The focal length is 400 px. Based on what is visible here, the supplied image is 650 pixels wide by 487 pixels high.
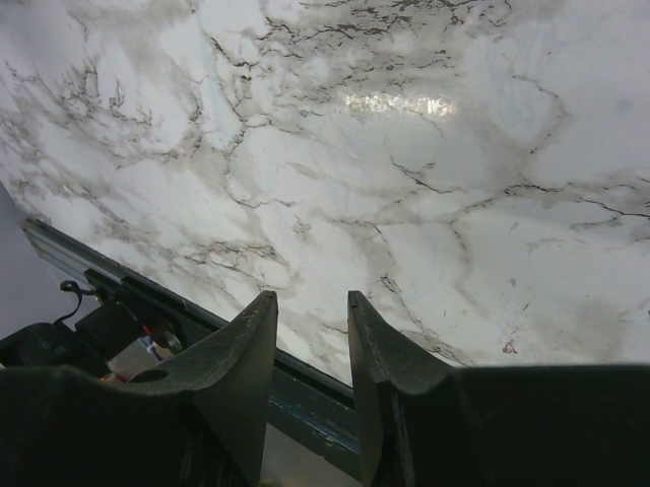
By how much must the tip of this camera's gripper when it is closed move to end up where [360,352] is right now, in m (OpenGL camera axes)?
(0.014, -0.005, 0.056)

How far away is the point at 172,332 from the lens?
470 millimetres

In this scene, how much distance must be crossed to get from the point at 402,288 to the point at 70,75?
0.953ft

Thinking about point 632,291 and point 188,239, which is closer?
point 632,291

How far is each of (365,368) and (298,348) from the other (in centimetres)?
25.4

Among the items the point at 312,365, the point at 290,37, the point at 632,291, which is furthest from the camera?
the point at 312,365

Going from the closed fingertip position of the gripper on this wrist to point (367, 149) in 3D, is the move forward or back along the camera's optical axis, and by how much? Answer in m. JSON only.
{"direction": "forward", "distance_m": 0.034}

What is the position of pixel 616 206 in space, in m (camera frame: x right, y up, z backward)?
(0.101, 0.014, -0.137)

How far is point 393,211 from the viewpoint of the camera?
0.194m

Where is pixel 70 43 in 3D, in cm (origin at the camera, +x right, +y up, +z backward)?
(-17.8, 14.0, -27.3)

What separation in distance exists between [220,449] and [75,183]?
16.89 inches

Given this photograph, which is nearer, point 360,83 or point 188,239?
point 360,83

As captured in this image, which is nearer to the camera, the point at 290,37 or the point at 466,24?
the point at 466,24

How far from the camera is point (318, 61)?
17.2 centimetres

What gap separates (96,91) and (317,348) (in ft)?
0.827

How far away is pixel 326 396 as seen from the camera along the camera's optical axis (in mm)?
351

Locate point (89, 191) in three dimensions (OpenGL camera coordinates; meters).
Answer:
(-0.240, 0.055, -0.399)

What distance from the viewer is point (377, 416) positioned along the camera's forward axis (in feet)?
0.207

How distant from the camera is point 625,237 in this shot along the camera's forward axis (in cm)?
14.1

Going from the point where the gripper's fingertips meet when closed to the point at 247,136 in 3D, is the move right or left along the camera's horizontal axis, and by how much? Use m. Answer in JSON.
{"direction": "left", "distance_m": 0.039}

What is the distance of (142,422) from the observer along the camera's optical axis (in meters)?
0.048

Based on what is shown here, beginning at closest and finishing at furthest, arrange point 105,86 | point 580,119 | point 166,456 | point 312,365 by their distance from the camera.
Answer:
1. point 166,456
2. point 580,119
3. point 105,86
4. point 312,365

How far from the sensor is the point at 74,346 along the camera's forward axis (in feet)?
1.477

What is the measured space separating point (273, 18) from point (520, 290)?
0.163m

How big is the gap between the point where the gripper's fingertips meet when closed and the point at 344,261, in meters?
0.088

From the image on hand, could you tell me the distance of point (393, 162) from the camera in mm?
179

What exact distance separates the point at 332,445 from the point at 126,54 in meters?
0.372
